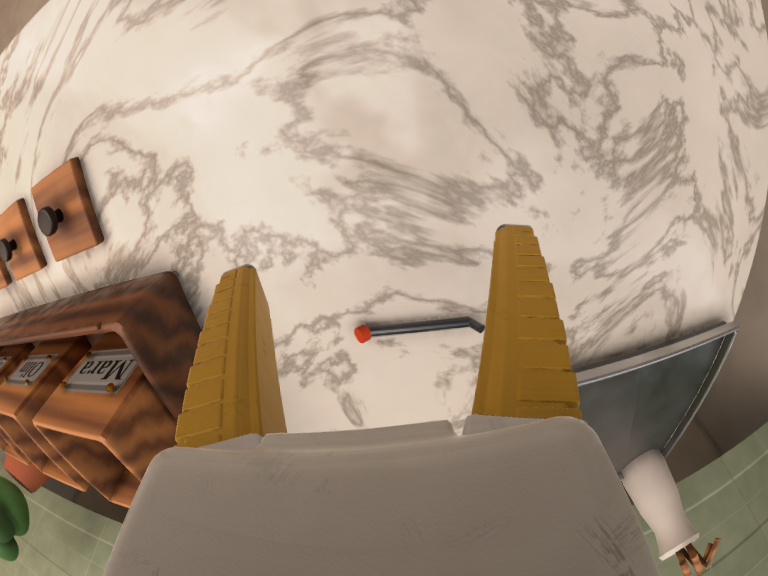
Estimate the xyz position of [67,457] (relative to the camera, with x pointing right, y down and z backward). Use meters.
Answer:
(-0.368, 0.197, -0.223)

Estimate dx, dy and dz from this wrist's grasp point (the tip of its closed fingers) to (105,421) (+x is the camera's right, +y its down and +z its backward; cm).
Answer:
(-23.3, 12.4, -2.8)

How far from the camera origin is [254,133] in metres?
0.258

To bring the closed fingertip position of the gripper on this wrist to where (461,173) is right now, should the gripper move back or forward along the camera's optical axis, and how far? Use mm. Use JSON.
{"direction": "forward", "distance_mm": 111}

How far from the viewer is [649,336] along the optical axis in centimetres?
37.7

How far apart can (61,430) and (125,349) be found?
126 millimetres

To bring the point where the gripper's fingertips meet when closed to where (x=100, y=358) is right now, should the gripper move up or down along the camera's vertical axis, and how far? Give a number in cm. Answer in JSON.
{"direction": "down", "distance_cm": 9.3}

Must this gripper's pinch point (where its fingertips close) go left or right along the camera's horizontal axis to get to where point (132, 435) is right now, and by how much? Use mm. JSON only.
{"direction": "left", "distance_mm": 220}

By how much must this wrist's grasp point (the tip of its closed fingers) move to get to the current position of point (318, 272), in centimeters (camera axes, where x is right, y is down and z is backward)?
(-6.1, -0.5, -15.6)

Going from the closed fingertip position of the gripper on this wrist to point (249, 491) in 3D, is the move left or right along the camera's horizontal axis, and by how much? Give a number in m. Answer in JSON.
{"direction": "left", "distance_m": 0.017}

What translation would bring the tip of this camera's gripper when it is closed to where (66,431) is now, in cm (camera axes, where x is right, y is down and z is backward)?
(-28.9, 14.3, -1.7)

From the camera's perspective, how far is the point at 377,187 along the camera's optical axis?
0.935 feet

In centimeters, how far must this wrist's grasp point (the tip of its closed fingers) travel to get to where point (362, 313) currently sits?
18.4

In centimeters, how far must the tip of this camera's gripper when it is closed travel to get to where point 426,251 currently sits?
15.6

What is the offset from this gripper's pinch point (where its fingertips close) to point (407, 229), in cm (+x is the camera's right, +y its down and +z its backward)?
(2.6, -4.4, -13.6)

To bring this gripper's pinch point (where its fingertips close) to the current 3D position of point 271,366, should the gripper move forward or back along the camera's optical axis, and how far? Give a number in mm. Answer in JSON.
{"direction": "back", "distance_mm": 52}

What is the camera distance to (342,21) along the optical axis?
0.213 m

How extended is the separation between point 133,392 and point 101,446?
0.178 metres

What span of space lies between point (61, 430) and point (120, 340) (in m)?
0.148

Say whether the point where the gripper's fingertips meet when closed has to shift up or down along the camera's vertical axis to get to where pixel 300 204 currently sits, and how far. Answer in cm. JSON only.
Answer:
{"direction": "up", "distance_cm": 6.6}
